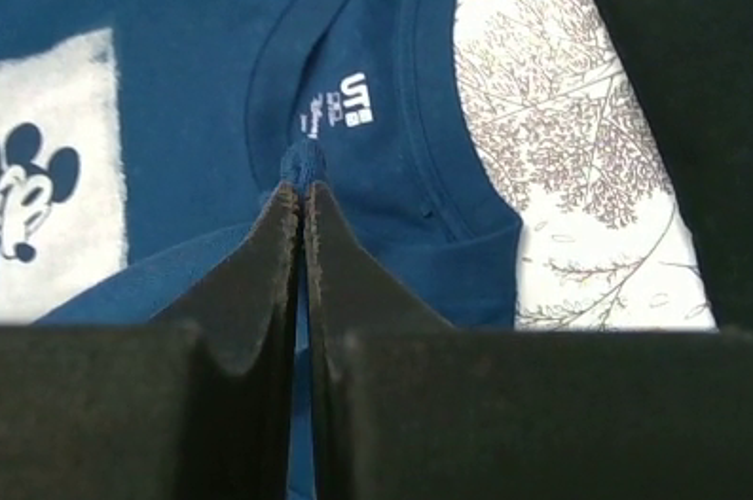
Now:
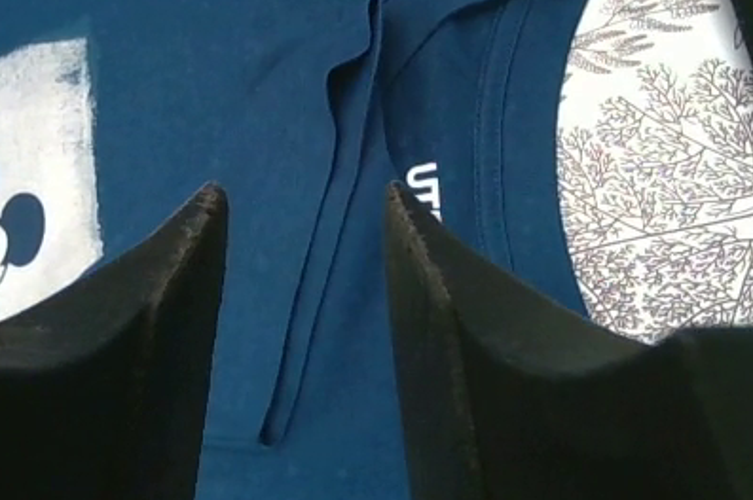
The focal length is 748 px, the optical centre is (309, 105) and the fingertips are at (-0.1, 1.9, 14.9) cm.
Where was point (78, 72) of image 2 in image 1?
[106, 53]
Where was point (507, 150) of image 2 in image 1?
[418, 61]
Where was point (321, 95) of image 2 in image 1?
[283, 41]
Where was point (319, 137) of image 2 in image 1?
[281, 69]
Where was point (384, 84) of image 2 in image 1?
[325, 24]
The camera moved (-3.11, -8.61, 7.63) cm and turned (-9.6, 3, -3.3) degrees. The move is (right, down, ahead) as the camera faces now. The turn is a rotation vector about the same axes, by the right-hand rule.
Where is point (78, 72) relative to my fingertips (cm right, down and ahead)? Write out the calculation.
Same point in image 1: (106, 53)
Lens distortion: small
Without the rotation = (106, 53) rotated by (9.6, -3, 3.3) degrees = (64, -91)
Parallax in y = -91 - 72 = -163 px
Pixels from centre = -91 - 105 = -196 px
Depth = (focal length × move down - pixels from centre × move ahead) / parallax = (748 × (-8.61) - (-196) × 7.63) / (-163) = (-6440.28 - (-1495.48)) / (-163) = -4944.8 / (-163) = 30.3 cm
Right of the camera = (x - centre x) × depth / focal length = (78 - 309) × 30.3 / 748 = -9.4 cm
Down from the camera = (y - centre y) × depth / focal length = (72 - 105) × 30.3 / 748 = -1.3 cm
From the fingertips = (right, down, depth) - fingertips = (-9.4, -1.3, 30.3) - (-0.1, 1.9, 14.9) = (-9.3, -3.2, 15.4) cm
Between the fingers? no
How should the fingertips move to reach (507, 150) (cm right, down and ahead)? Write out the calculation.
Same point in image 1: (418, 61)
Lens distortion: small
Without the rotation = (418, 61) rotated by (9.6, -3, 3.3) degrees = (386, -61)
Parallax in y = -61 - 150 = -211 px
Pixels from centre = -61 - 105 = -166 px
Depth = (focal length × move down - pixels from centre × move ahead) / parallax = (748 × (-8.61) - (-166) × 7.63) / (-211) = (-6440.28 - (-1266.58)) / (-211) = -5173.7 / (-211) = 24.5 cm
Right of the camera = (x - centre x) × depth / focal length = (507 - 309) × 24.5 / 748 = 6.5 cm
Down from the camera = (y - centre y) × depth / focal length = (150 - 105) × 24.5 / 748 = 1.5 cm
From the fingertips = (right, down, depth) - fingertips = (6.5, 1.5, 24.5) - (-0.1, 1.9, 14.9) = (6.6, -0.4, 9.6) cm
Between the fingers? no
